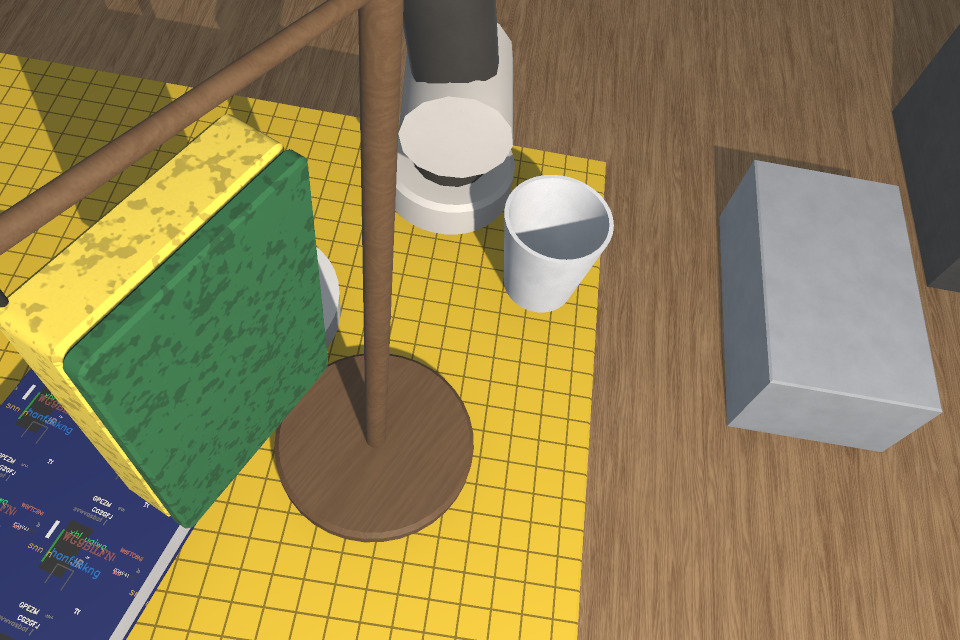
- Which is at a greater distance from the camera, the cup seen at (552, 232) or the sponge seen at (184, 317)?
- the cup
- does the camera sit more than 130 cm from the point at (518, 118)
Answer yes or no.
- yes
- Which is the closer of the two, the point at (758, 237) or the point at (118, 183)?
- the point at (118, 183)
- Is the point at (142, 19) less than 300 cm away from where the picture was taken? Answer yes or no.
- yes
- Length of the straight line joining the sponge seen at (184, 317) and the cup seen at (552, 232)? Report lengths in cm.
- 43.0 cm
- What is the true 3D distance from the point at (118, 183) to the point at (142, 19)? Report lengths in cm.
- 162.4 cm
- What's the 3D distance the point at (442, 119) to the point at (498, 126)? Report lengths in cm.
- 3.7 cm
